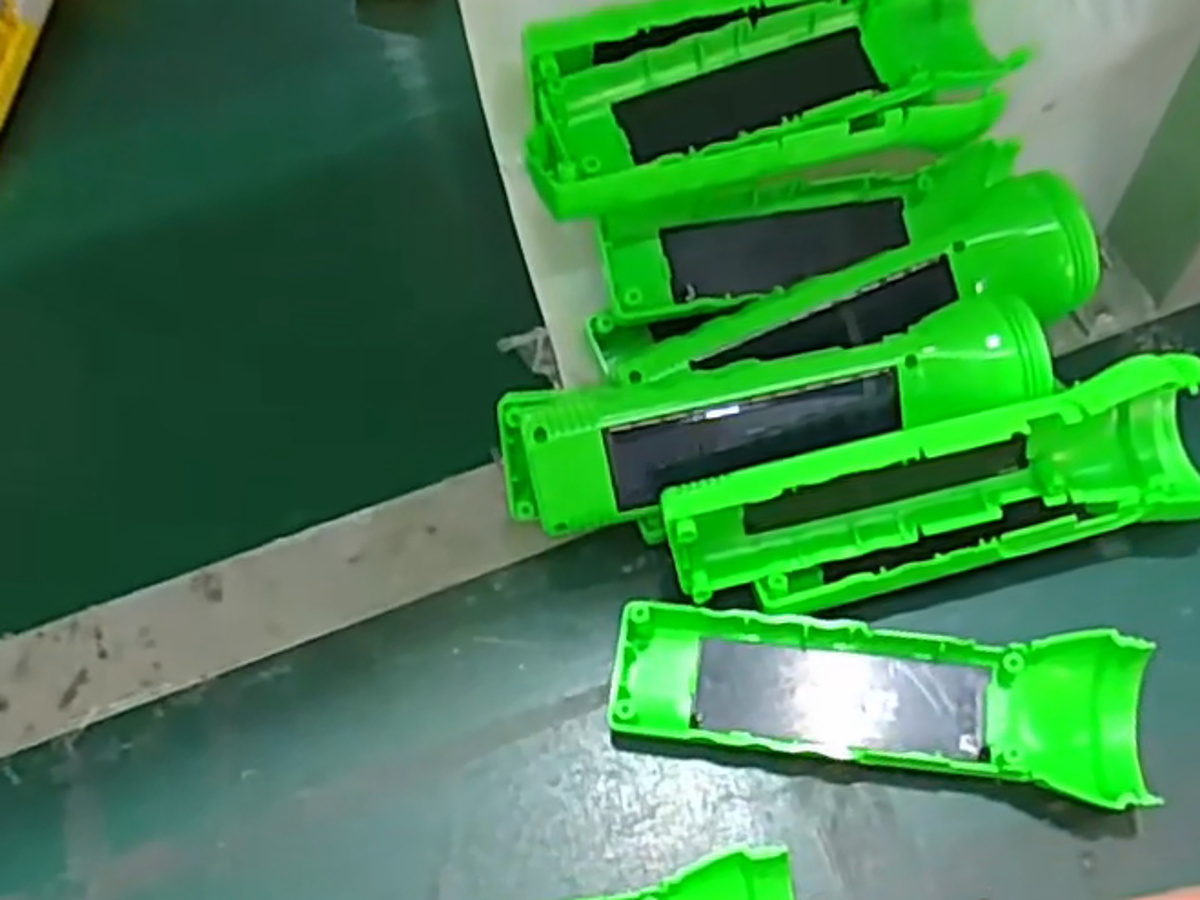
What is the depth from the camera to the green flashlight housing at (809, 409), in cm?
34.6
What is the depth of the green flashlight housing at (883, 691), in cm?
34.3
